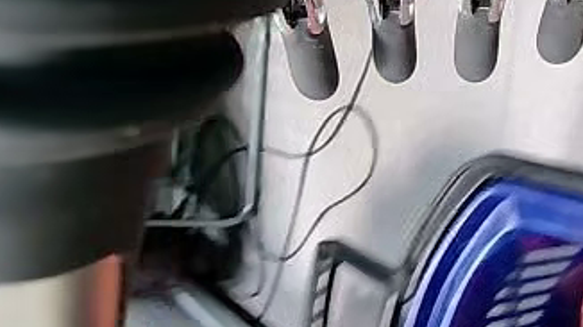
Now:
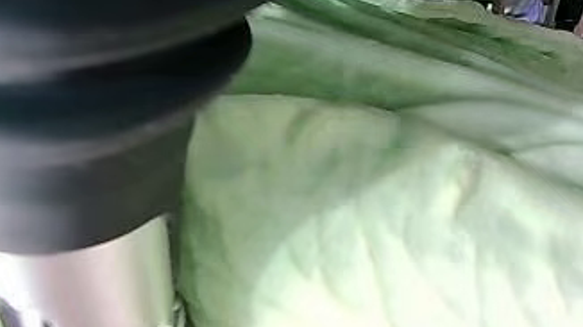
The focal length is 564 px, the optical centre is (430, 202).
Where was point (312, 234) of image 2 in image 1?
out of view
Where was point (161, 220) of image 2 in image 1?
on the gripper
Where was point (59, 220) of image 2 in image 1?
on the gripper
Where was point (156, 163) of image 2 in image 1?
on the gripper
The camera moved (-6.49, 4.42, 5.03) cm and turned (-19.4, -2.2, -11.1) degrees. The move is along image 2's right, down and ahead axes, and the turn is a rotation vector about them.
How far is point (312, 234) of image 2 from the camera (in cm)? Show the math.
Match in image 1: out of view, so can't triangulate
Estimated depth ≈ 9.2 cm
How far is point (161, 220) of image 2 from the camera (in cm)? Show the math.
Match in image 1: it moves with the camera, so can't triangulate
Estimated depth ≈ 7.3 cm
